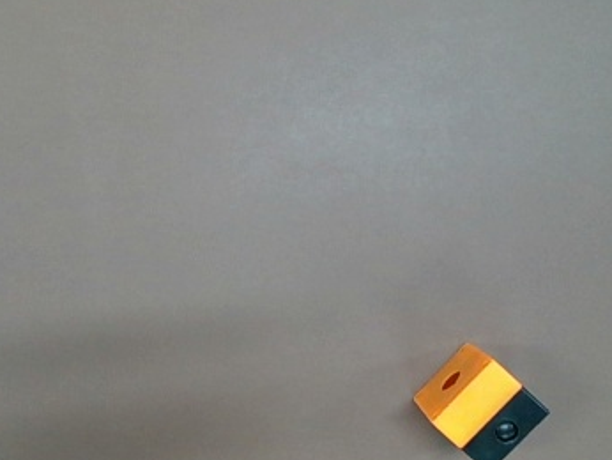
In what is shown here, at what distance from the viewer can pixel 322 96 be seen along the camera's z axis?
61.1 cm

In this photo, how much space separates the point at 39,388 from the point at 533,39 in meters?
0.535

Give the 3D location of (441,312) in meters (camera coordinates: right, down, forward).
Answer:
(0.120, 0.075, 0.625)

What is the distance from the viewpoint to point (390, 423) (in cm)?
62.6

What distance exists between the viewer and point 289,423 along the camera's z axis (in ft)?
2.037

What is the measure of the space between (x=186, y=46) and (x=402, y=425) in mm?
390

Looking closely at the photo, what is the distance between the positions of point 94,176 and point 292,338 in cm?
23.0

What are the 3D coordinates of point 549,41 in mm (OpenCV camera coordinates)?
(205, -158, 621)

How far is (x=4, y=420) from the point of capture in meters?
0.604

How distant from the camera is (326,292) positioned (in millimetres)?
618

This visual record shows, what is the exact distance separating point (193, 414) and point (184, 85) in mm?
296

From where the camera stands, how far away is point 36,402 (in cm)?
60.5

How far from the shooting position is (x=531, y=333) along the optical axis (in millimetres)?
630

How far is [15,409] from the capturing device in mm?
604

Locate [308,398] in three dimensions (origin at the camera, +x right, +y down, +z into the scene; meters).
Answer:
(0.002, 0.155, 0.621)

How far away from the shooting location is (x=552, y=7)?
2.033 feet

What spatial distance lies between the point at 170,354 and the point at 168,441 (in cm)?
8.3

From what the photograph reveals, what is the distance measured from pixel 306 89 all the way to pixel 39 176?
0.249 meters
